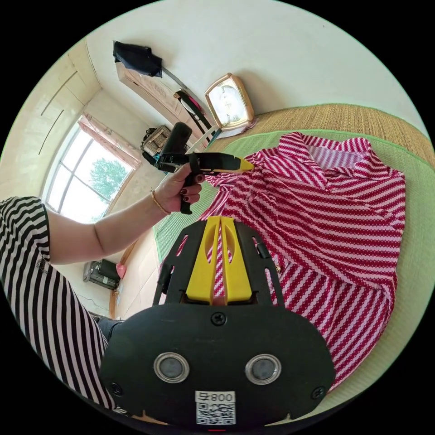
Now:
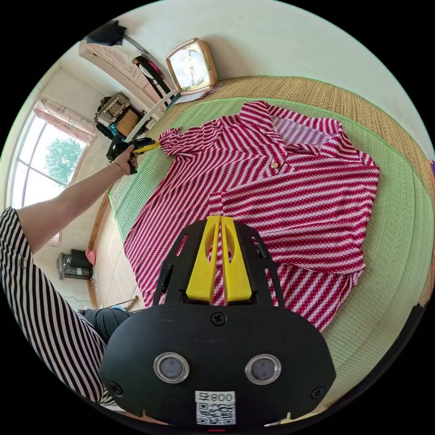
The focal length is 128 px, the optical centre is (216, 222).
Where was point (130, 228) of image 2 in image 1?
[169, 249]
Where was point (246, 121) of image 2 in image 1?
[284, 152]
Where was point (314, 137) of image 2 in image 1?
[348, 160]
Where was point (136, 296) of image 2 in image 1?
hidden
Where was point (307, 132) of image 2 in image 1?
[342, 157]
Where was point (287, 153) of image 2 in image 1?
[326, 179]
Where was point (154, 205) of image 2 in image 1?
hidden
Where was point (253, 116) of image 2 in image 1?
[290, 147]
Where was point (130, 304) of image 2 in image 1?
hidden
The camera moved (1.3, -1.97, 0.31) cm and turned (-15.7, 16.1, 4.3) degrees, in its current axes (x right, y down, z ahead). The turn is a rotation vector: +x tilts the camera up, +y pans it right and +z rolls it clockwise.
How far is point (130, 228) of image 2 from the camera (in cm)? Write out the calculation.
In image 1: (169, 249)
Lens distortion: too large to triangulate
Depth ≈ 35.5 cm
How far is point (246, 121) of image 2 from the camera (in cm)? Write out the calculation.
In image 1: (284, 152)
Lens distortion: too large to triangulate
Depth ≈ 25.0 cm
